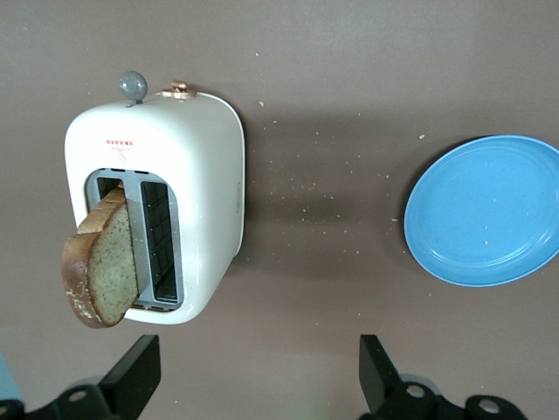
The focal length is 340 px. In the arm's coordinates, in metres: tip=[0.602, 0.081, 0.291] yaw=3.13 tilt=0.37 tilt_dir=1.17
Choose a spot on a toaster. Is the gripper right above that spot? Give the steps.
Toaster: pixel (188, 184)
Going straight down, the gripper lands at: (306, 166)
Gap right in the image ~ -0.089 m
Gap up in the image ~ 0.030 m, after correcting for the viewing angle (in raw pixels, the point is below the landing spot)
Image right, in the arm's axes = (cos(yaw), sin(yaw)) = (cos(3.13), sin(3.13)) = (-1.000, 0.012)
Image up, in the arm's axes = (-sin(yaw), cos(yaw)) = (-0.012, -1.000)
Move = gap right * image right + gap up * image up = -0.089 * (-1.000, 0.012) + 0.030 * (-0.012, -1.000) = (0.089, -0.031) m
Target = tip + move = (0.602, 0.081) + (0.089, -0.031) = (0.691, 0.050) m
Length of the move = sqrt(0.089**2 + (-0.031)**2) = 0.094 m
Lined up (within 0.02 m)? 0.094 >= 0.02, so no
